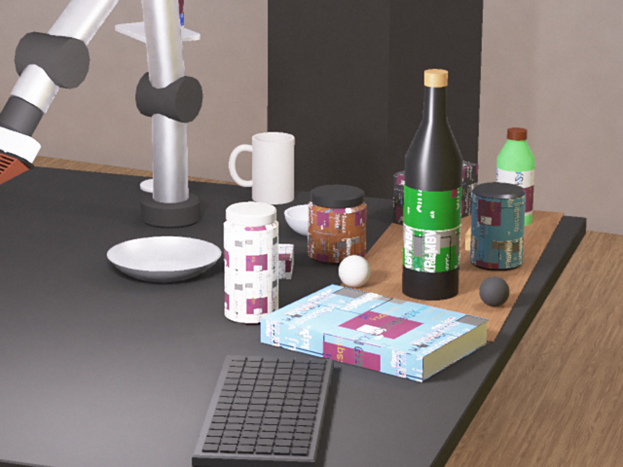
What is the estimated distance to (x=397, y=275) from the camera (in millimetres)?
2630

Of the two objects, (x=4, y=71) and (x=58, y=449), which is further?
(x=4, y=71)

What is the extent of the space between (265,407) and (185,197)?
0.771 metres

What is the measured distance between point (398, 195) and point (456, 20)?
55.45 inches

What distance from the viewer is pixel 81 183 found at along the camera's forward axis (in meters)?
3.076

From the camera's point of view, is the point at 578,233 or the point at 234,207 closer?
the point at 234,207

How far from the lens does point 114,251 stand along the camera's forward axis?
264.5 centimetres

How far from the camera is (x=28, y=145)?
249.7cm

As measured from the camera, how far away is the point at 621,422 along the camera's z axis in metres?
4.105

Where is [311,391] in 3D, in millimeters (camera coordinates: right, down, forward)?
(-1, 180, 2179)

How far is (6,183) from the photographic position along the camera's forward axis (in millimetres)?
3072

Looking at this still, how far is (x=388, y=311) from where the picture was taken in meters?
2.393

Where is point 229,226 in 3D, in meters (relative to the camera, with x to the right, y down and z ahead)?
(-0.104, -0.009, 2.412)

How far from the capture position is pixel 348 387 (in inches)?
88.07

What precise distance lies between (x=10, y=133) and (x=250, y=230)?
36.3 cm

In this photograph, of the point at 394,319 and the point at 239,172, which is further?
the point at 239,172

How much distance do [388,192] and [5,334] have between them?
1479 millimetres
